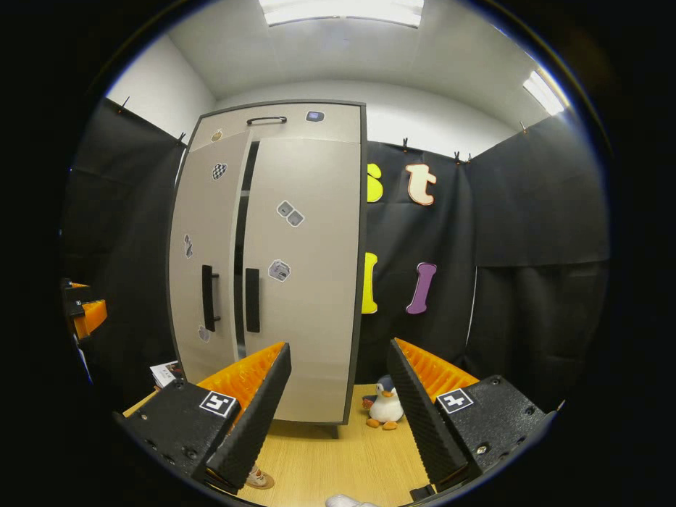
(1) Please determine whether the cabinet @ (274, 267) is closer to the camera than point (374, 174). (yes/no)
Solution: yes
